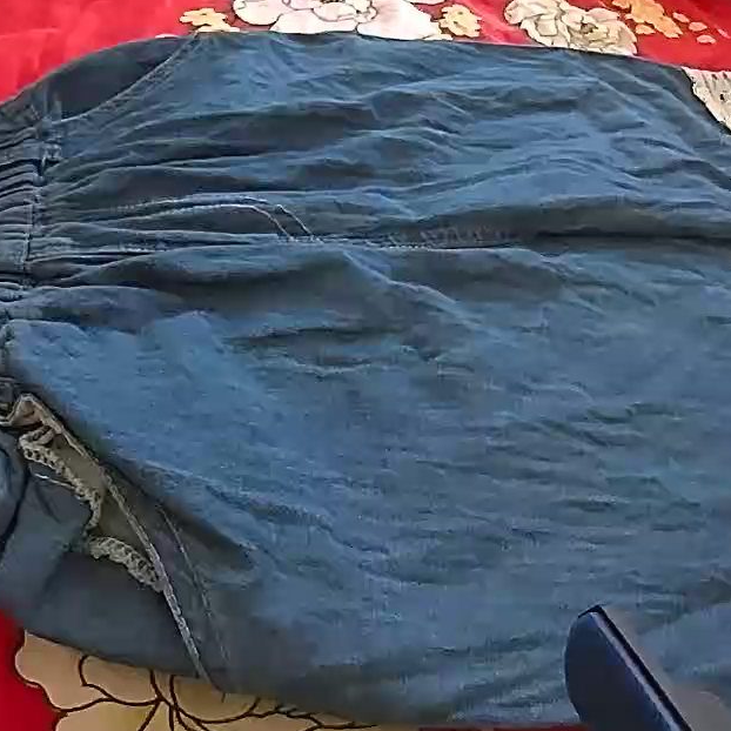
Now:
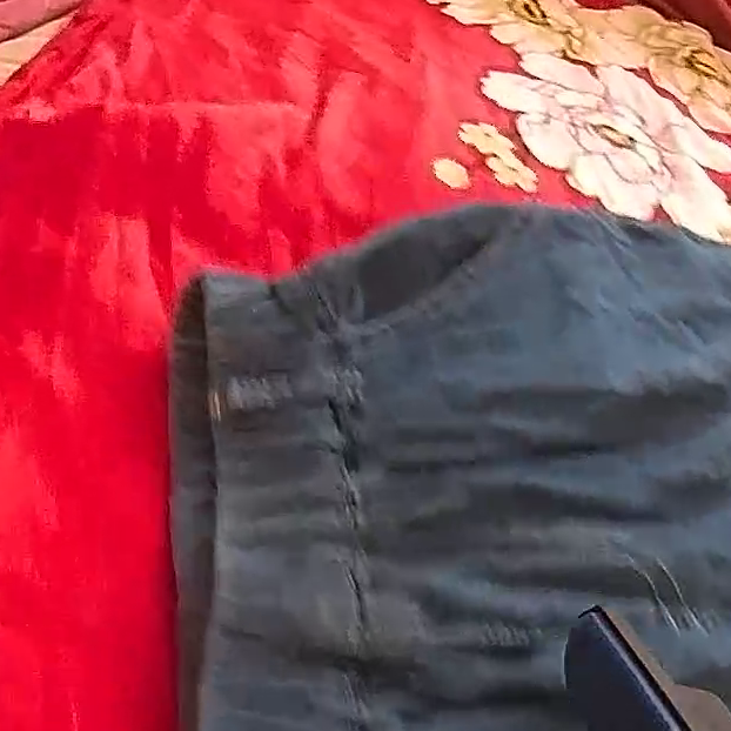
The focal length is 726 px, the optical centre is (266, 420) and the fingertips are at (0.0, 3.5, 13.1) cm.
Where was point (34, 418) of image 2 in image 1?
out of view
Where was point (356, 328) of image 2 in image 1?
[55, 121]
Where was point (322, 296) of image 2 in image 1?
[30, 107]
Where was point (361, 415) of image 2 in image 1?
[55, 164]
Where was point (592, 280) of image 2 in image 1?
[250, 69]
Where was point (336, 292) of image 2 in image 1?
[40, 104]
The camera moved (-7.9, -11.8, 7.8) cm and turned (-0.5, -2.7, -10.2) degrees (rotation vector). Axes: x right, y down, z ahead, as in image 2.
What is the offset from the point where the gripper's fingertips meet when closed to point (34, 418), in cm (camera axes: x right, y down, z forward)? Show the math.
Match in image 1: out of view, so can't triangulate
Depth ~ 19.8 cm
Right of the camera ~ -6.6 cm
Down from the camera ~ -0.1 cm
Offset = (right, down, depth) - fingertips = (-6.6, -0.1, 19.8) - (0.0, 3.5, 13.1) = (-6.6, -3.6, 6.7) cm
Between the fingers? no
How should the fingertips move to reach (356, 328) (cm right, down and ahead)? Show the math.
Match in image 1: (55, 121)
Lens distortion: too large to triangulate
Depth ~ 21.2 cm
Right of the camera = (x - centre x) * depth / focal length = (356 - 266) * 21.2 / 726 = 2.6 cm
Down from the camera = (y - centre y) * depth / focal length = (328 - 420) * 21.2 / 726 = -2.7 cm
Offset = (right, down, depth) - fingertips = (2.6, -2.7, 21.2) - (0.0, 3.5, 13.1) = (2.6, -6.2, 8.1) cm
Between the fingers? no
